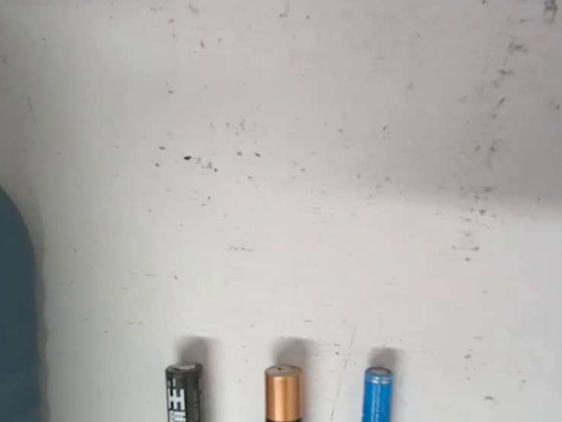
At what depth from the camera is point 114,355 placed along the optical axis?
19.7 cm

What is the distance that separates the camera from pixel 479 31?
0.179 metres

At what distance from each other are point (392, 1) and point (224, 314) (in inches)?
4.58

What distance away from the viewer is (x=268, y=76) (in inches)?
7.45

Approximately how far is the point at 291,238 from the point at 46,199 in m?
0.098

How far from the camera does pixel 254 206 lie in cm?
18.9

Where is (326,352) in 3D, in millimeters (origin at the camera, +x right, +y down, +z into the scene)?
(17, 49, 184)

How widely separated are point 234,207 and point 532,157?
0.335 feet

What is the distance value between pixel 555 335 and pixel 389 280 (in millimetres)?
58

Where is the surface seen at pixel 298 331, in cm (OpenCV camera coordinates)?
(0.6, 4.2, 18.5)

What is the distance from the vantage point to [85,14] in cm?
20.1

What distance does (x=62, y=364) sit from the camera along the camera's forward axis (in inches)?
7.93

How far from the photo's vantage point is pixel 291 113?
18.8 cm

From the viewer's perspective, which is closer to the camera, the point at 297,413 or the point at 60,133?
the point at 297,413

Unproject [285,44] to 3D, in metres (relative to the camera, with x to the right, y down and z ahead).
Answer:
(0.002, -0.052, 0.189)

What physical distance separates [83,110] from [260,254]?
0.085 m

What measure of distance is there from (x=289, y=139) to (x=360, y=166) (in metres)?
0.026

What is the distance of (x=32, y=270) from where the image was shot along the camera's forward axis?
20.4 cm

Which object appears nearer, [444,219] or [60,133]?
[444,219]

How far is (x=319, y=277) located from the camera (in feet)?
0.606

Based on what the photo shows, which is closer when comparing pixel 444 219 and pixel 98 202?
pixel 444 219
